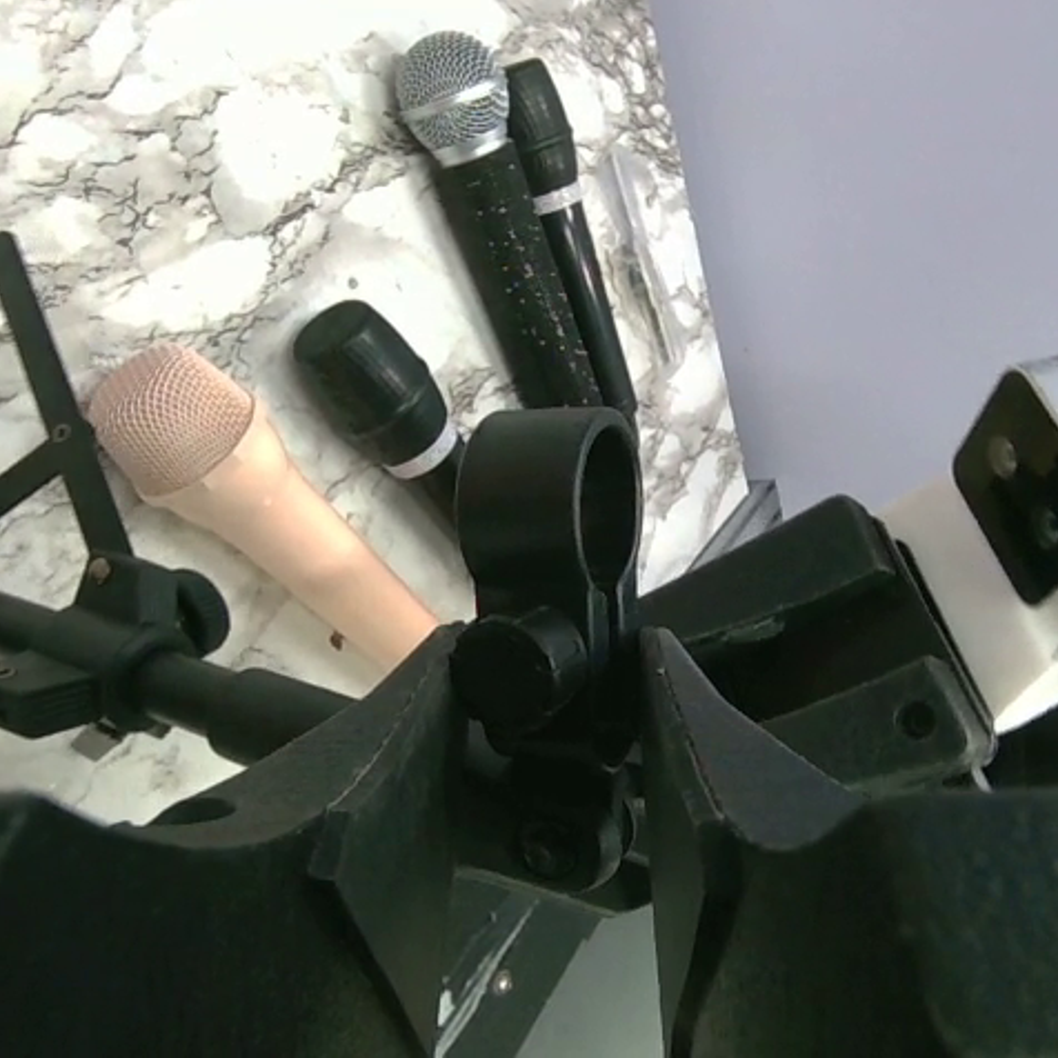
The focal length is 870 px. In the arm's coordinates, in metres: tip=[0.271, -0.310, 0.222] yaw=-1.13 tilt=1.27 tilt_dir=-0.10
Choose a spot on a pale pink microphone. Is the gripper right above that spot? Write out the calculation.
Pale pink microphone: pixel (194, 441)
Going straight down, the gripper lands at: (197, 637)
Offset right in the image ≈ 0.038 m
Offset up in the image ≈ 0.059 m
Image right, in the arm's axes = (cos(yaw), sin(yaw)) = (cos(-1.13), sin(-1.13)) = (0.427, -0.904)
Image up, in the arm's axes = (-sin(yaw), cos(yaw)) = (0.904, 0.427)
Move = offset right × image right + offset up × image up = 0.038 × (0.427, -0.904) + 0.059 × (0.904, 0.427) = (0.070, -0.009) m
Target = tip + move = (0.271, -0.310) + (0.070, -0.009) = (0.341, -0.319) m
Distance to move = √(0.070² + (-0.009)²) = 0.071 m
Lined up (within 0.02 m)? 0.071 ≥ 0.02, so no
